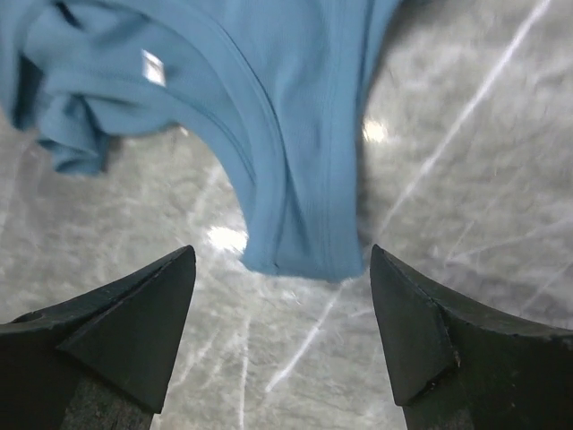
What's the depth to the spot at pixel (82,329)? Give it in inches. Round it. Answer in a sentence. From the viewpoint of this photo, the spot at pixel (82,329) is 3 in away.
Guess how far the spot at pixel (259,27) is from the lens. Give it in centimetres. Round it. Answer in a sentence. Relative to the camera, the spot at pixel (259,27) sits at a depth of 20 cm.
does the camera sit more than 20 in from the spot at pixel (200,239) No.
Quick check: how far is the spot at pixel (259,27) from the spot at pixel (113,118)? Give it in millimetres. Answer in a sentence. Between the spot at pixel (259,27) and the spot at pixel (113,118), the distance is 116 mm.
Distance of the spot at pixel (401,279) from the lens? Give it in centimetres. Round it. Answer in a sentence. The spot at pixel (401,279) has a depth from the camera of 11 cm.
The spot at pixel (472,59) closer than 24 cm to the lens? Yes.
